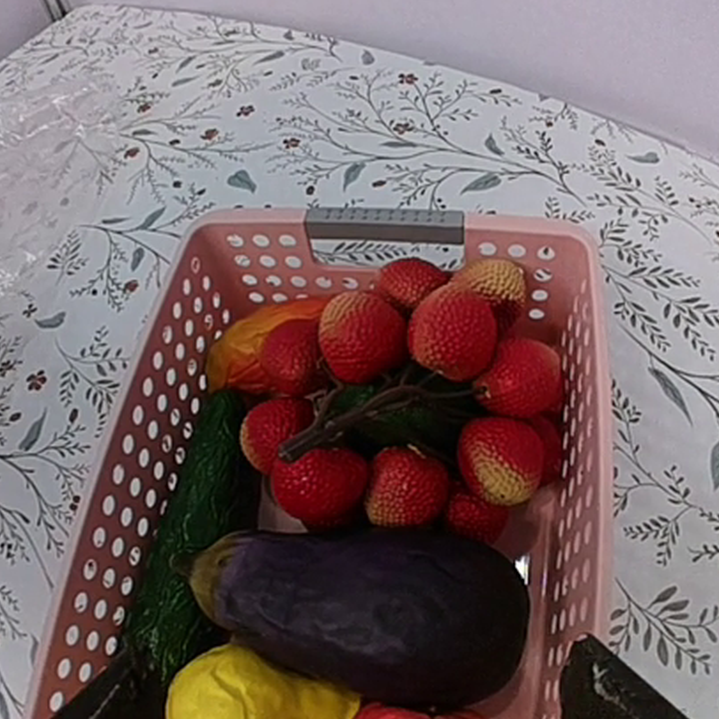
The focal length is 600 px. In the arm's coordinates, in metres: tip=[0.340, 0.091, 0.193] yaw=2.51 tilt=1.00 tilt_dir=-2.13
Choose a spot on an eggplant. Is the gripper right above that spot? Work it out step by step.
Eggplant: at (409, 617)
Going straight down, the gripper lands at: (400, 687)
Error right in the image ≈ 0.005 m
Error up in the image ≈ 0.026 m
Image right, in the arm's axes = (cos(yaw), sin(yaw)) = (cos(2.51), sin(2.51)) = (-0.807, 0.590)
Image up, in the arm's axes = (-sin(yaw), cos(yaw)) = (-0.590, -0.807)
Move = error right × image right + error up × image up = 0.005 × (-0.807, 0.590) + 0.026 × (-0.590, -0.807) = (-0.019, -0.018) m
Goal = tip + move = (0.340, 0.091) + (-0.019, -0.018) = (0.321, 0.073) m
Length of the move = √((-0.019)² + (-0.018)²) = 0.026 m
Lined up (within 0.02 m)? 0.026 ≥ 0.02, so no
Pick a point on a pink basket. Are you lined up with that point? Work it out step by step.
Pink basket: at (239, 261)
Going straight down, the gripper lands at: (400, 687)
Error right in the image ≈ -0.075 m
Error up in the image ≈ 0.214 m
Image right, in the arm's axes = (cos(yaw), sin(yaw)) = (cos(2.51), sin(2.51)) = (-0.807, 0.590)
Image up, in the arm's axes = (-sin(yaw), cos(yaw)) = (-0.590, -0.807)
Move = error right × image right + error up × image up = -0.075 × (-0.807, 0.590) + 0.214 × (-0.590, -0.807) = (-0.066, -0.217) m
Goal = tip + move = (0.340, 0.091) + (-0.066, -0.217) = (0.274, -0.126) m
Length of the move = √((-0.066)² + (-0.217)²) = 0.227 m
Lined up (within 0.02 m)? 0.227 ≥ 0.02, so no
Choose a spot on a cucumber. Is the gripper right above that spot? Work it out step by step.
Cucumber: at (213, 502)
Going straight down, the gripper lands at: (400, 687)
Error right in the image ≈ -0.085 m
Error up in the image ≈ 0.087 m
Image right, in the arm's axes = (cos(yaw), sin(yaw)) = (cos(2.51), sin(2.51)) = (-0.807, 0.590)
Image up, in the arm's axes = (-sin(yaw), cos(yaw)) = (-0.590, -0.807)
Move = error right × image right + error up × image up = -0.085 × (-0.807, 0.590) + 0.087 × (-0.590, -0.807) = (0.017, -0.120) m
Goal = tip + move = (0.340, 0.091) + (0.017, -0.120) = (0.357, -0.029) m
Length of the move = √(0.017² + (-0.120)²) = 0.121 m
Lined up (within 0.02 m)? 0.121 ≥ 0.02, so no
